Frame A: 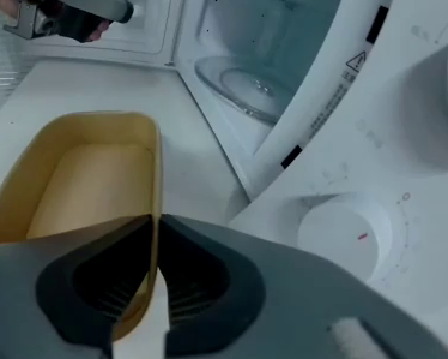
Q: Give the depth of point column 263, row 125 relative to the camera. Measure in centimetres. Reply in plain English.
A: It's 23.9cm away.
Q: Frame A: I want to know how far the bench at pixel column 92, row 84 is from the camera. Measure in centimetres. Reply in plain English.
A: Close to 22.3cm.
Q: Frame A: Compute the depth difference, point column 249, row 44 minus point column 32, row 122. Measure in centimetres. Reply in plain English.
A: That's about 21.4cm.
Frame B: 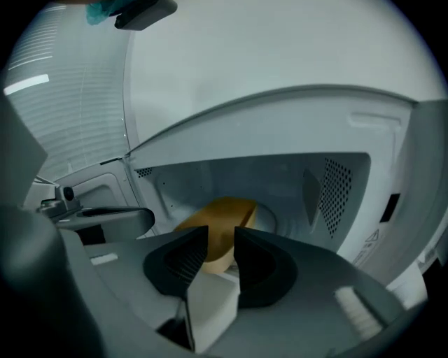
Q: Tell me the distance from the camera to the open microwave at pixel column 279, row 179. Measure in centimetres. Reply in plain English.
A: Depth: 28.2cm.
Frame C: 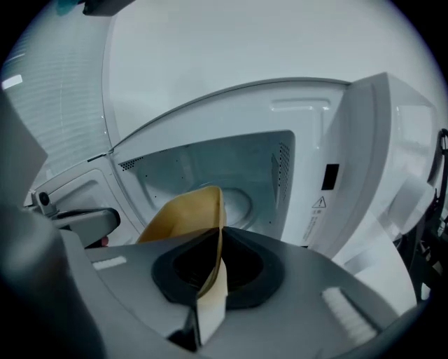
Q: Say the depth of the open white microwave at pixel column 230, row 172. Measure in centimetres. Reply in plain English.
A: Roughly 37.1cm from the viewpoint.
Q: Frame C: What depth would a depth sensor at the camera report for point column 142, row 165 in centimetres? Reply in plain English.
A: Roughly 21.5cm.
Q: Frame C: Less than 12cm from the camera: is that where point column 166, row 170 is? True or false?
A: False.
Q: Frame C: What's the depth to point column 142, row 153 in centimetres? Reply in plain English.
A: I'd say 12.0cm.
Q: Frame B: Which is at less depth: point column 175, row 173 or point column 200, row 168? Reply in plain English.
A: Point column 175, row 173, it seems.
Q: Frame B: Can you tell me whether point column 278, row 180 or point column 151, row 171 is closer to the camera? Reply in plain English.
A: The nearer one is point column 151, row 171.
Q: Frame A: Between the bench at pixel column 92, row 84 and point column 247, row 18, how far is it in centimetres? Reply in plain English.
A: Roughly 35.2cm.
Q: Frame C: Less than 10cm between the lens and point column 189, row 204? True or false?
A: False.
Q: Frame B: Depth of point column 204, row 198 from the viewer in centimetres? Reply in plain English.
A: It's roughly 34.0cm from the lens.
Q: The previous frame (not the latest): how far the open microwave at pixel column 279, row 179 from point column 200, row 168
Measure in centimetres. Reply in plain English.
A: My estimate is 24.1cm.
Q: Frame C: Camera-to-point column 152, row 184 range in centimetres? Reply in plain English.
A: It's roughly 24.9cm from the lens.
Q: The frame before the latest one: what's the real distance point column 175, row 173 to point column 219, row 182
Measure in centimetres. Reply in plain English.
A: Straight line: 16.0cm.
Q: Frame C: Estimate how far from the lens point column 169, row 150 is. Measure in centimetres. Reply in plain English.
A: Close to 29.5cm.
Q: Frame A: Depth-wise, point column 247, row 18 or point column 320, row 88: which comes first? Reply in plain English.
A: I'd say point column 320, row 88.
